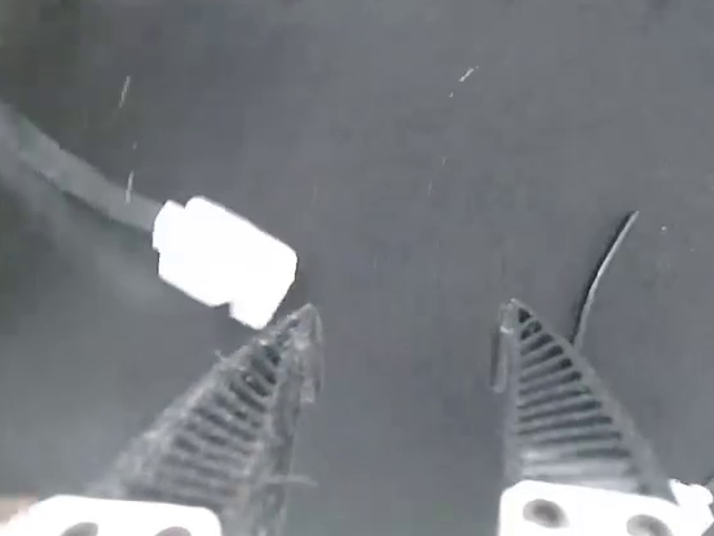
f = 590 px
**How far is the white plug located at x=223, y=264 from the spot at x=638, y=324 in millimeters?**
about 203mm

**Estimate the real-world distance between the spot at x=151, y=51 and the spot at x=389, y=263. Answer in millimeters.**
about 131mm

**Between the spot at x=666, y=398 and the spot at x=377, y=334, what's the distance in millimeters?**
about 157mm

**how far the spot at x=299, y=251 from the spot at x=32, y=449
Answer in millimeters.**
about 135mm

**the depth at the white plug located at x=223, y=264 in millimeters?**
about 236mm

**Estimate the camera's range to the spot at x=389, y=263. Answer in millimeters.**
about 263mm

